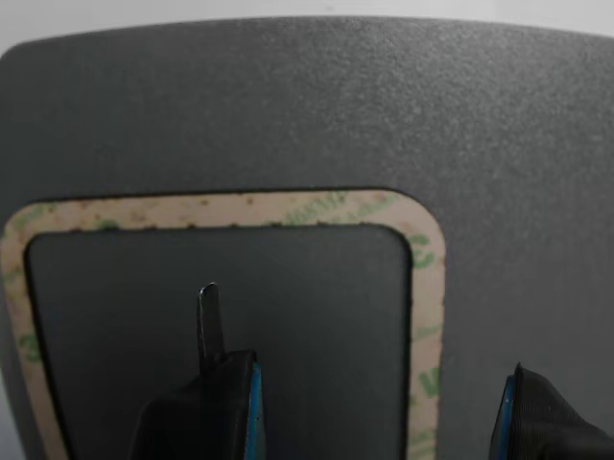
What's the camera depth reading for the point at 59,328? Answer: I'd say 23.5 centimeters.
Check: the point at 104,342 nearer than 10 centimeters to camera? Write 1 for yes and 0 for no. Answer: 0
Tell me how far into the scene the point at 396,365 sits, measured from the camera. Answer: It's roughly 23.7 centimeters from the lens.
